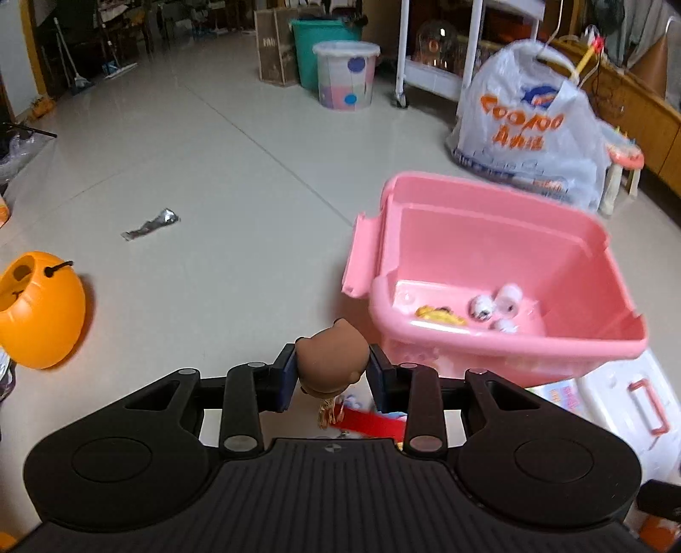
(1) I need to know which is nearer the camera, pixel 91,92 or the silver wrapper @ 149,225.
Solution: The silver wrapper @ 149,225 is closest.
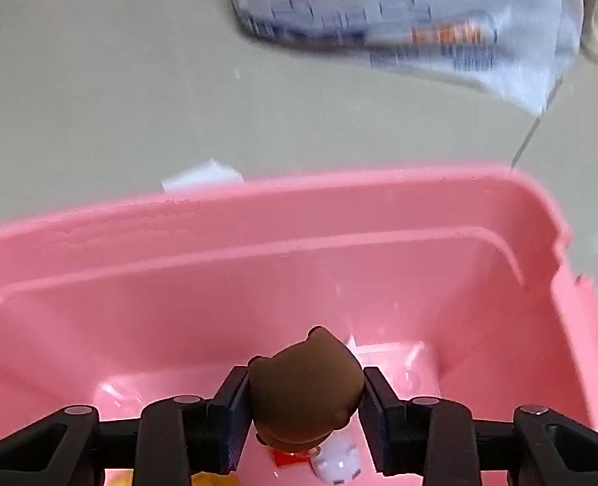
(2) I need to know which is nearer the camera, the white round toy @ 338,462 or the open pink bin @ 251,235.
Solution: The open pink bin is closest.
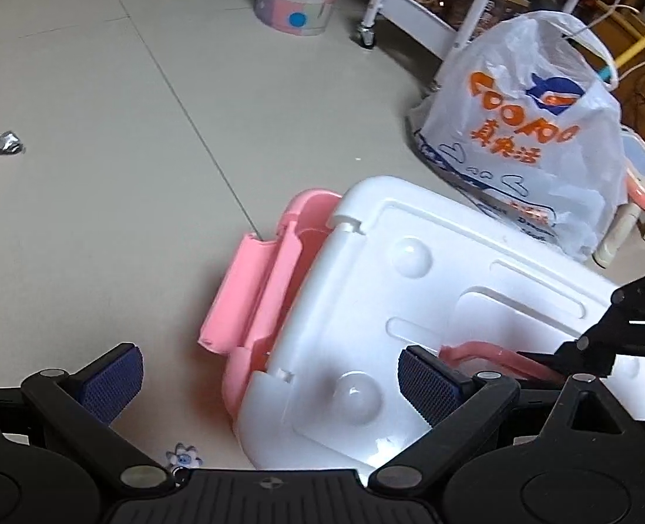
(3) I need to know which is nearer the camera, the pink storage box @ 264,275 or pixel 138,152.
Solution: The pink storage box @ 264,275 is closest.
